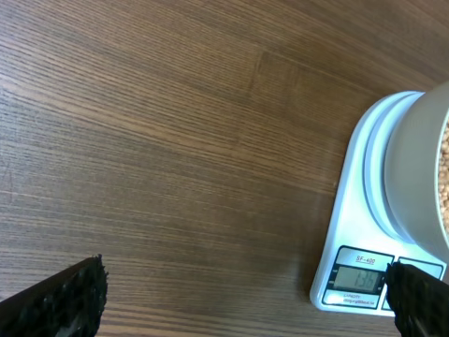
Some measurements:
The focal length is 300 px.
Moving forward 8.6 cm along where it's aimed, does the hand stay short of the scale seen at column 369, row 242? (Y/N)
Y
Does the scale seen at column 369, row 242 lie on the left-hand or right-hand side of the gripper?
right
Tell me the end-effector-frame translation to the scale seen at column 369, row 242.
10.2 cm right, then 10.5 cm down, then 14.2 cm forward
